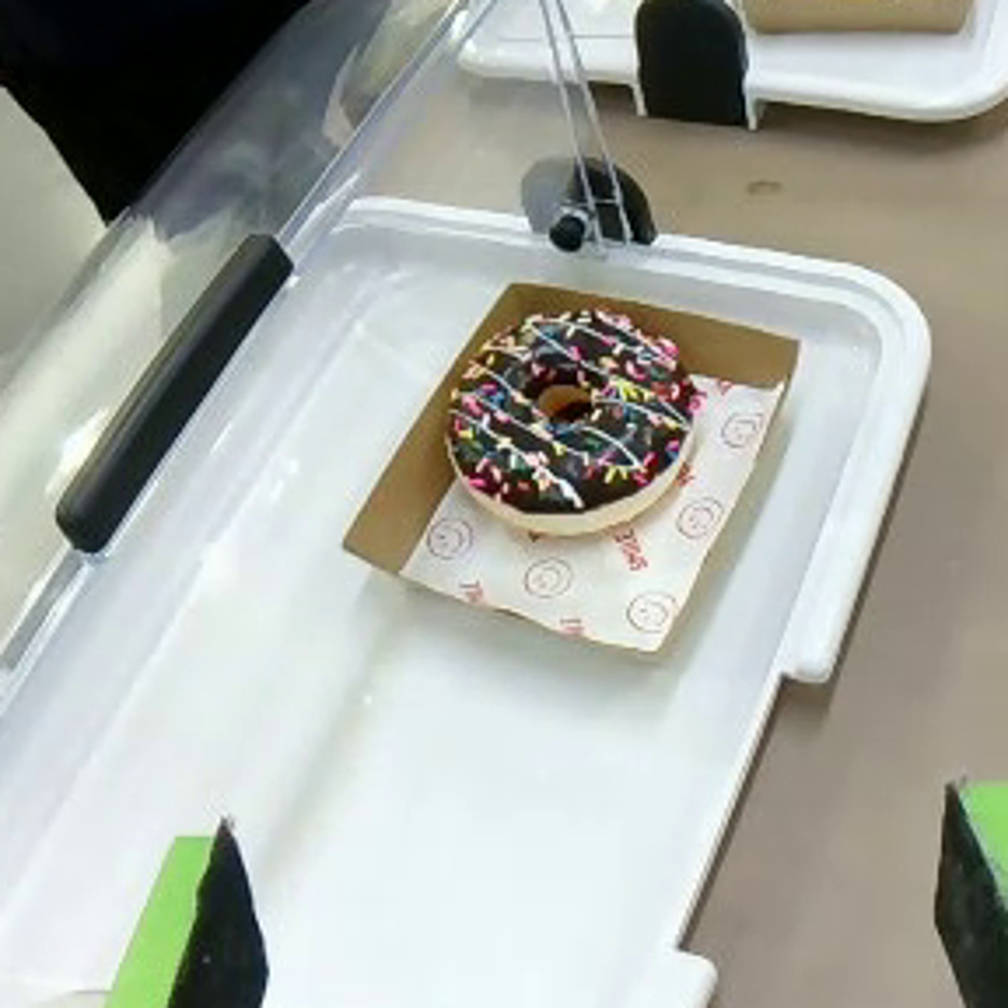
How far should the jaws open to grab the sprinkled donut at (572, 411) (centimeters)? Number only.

8.8

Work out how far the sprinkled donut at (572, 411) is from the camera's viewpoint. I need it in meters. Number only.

0.469

